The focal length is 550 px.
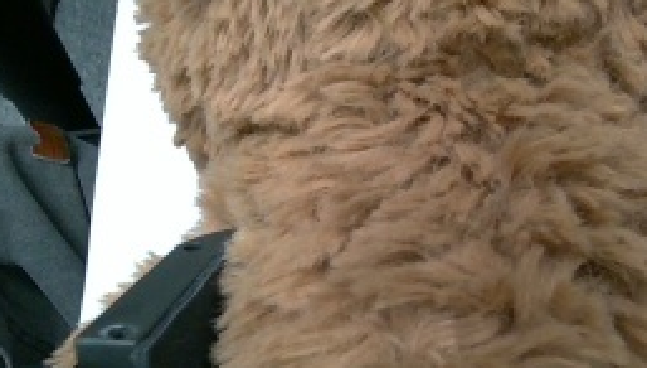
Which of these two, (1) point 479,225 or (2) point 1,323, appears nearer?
(1) point 479,225

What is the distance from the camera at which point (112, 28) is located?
1.184 meters

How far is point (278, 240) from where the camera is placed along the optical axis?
82 millimetres

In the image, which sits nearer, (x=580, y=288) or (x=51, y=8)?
(x=580, y=288)

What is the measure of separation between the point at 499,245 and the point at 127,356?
0.163ft

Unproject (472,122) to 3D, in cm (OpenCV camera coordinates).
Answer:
(2.3, -0.9, 8.2)

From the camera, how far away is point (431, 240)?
0.248 ft

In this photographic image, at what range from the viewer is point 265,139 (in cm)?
9.4

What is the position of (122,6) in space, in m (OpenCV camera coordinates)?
(-0.084, -0.075, 0.252)

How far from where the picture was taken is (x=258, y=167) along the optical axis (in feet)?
0.299

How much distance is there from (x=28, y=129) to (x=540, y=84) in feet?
1.142

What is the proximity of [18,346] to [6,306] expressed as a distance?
0.075 feet

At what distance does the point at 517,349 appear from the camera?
6.7 cm

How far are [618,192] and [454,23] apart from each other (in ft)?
0.118

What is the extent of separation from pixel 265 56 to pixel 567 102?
0.050 metres

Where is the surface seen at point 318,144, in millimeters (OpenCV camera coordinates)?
(0, -6, 87)

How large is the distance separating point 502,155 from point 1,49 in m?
0.452

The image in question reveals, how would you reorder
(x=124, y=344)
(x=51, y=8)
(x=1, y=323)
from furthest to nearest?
1. (x=51, y=8)
2. (x=1, y=323)
3. (x=124, y=344)

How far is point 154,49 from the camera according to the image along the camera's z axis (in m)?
0.112

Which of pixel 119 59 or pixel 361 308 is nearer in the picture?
pixel 361 308

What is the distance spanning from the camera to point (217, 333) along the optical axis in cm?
8.0

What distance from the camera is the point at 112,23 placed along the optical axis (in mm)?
1188

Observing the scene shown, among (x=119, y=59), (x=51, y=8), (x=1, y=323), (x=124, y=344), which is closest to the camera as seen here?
(x=124, y=344)
